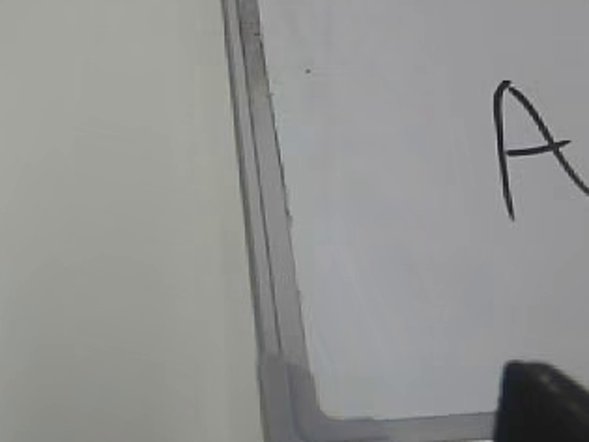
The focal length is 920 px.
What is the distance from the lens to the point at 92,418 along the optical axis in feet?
1.181

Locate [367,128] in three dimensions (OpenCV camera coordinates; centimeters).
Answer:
(3.5, -4.4, 44.4)

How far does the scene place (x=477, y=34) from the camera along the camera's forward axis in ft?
1.578

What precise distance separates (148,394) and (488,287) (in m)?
0.147

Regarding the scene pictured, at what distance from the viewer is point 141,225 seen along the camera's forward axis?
413mm

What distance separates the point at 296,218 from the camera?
414 millimetres

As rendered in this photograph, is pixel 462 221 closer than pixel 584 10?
Yes

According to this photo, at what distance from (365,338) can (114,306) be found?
0.347ft

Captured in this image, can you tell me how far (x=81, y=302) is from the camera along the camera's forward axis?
0.390 m

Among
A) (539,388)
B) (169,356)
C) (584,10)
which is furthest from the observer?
(584,10)

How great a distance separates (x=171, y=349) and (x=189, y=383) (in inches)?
0.68

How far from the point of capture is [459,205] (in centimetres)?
41.8

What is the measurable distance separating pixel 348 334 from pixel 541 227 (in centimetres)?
9.9

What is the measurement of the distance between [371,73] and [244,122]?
0.070 m

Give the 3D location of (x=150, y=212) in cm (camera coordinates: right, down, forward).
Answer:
(-6.6, -0.4, 41.8)

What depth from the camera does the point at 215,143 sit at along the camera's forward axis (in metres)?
0.442

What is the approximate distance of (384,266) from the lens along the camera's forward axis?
1.310 feet

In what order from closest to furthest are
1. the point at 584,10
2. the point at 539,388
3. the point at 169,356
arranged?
the point at 539,388 < the point at 169,356 < the point at 584,10

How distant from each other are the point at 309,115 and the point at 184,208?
0.263 feet

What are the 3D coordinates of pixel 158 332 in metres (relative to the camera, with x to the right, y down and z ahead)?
(-0.057, 0.047, 0.383)

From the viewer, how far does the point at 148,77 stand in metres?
0.467

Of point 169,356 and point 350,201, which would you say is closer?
point 169,356
